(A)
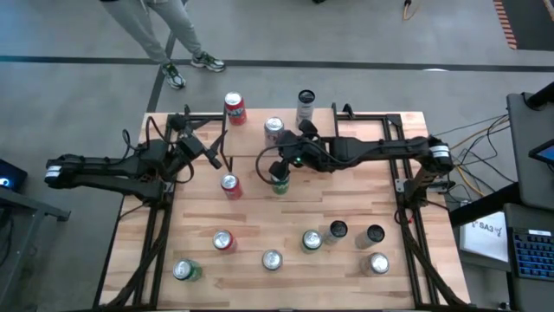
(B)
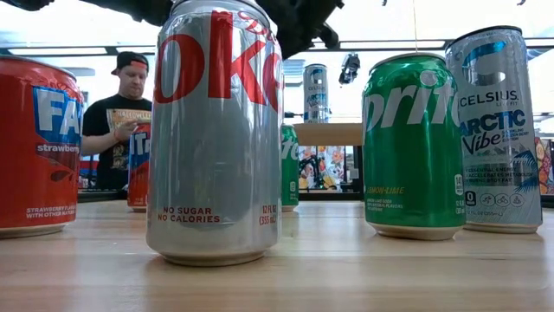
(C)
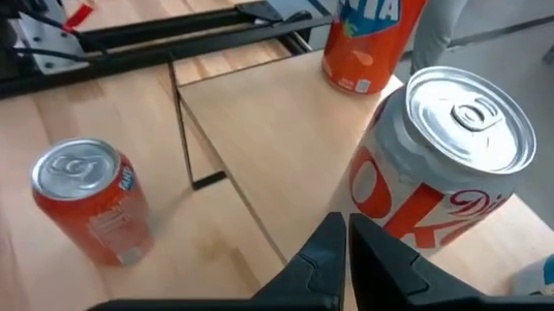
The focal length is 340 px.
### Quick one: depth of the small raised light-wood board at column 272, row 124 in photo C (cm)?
roughly 26.6 cm

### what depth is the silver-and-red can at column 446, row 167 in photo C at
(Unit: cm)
roughly 13.6 cm

